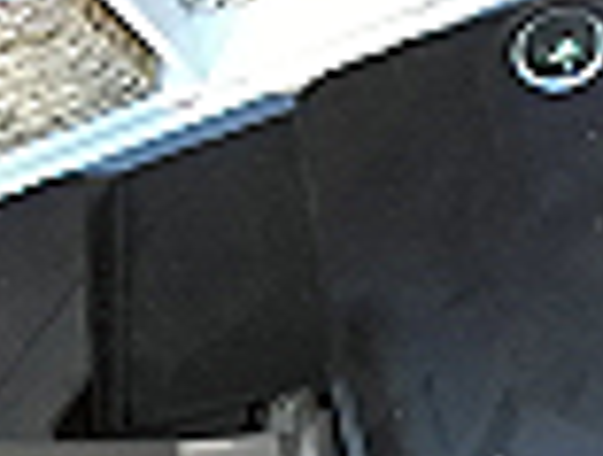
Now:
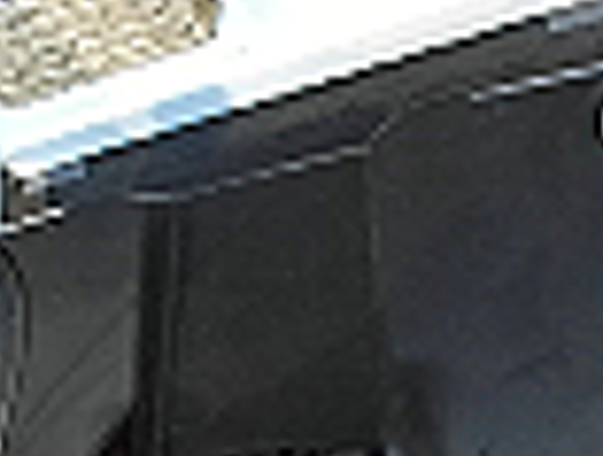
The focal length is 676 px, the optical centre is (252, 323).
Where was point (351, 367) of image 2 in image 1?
[298, 316]
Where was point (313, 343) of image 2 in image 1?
[259, 298]
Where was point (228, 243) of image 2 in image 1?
[170, 211]
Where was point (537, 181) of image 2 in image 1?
[457, 119]
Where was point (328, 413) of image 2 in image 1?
[279, 363]
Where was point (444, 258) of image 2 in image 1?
[375, 201]
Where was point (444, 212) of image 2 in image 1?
[372, 157]
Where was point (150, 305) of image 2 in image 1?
[98, 278]
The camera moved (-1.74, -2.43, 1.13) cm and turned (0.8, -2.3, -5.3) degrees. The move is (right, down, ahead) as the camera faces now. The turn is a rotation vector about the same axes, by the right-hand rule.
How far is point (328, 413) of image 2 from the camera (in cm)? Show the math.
Same point in image 1: (279, 363)
Lens distortion: small
Corrected for the turn = (279, 363) rotated by (-0.8, 2.3, 5.3) degrees = (302, 376)
Parallax in y = 376 - 413 = -37 px
Pixels from centre = 376 - 323 = 53 px
Depth = (focal length * move down - pixels from centre * move ahead) / parallax = (676 * (-2.43) - 53 * 1.13) / (-37) = (-1642.68 - 59.89) / (-37) = -1702.57 / (-37) = 46.0 cm
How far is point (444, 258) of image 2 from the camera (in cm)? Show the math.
Same point in image 1: (375, 201)
Lens distortion: small
Corrected for the turn = (375, 201) rotated by (-0.8, 2.3, 5.3) degrees = (413, 223)
Parallax in y = 223 - 258 = -35 px
Pixels from centre = 223 - 323 = -100 px
Depth = (focal length * move down - pixels from centre * move ahead) / parallax = (676 * (-2.43) - (-100) * 1.13) / (-35) = (-1642.68 - (-113)) / (-35) = -1529.68 / (-35) = 43.7 cm
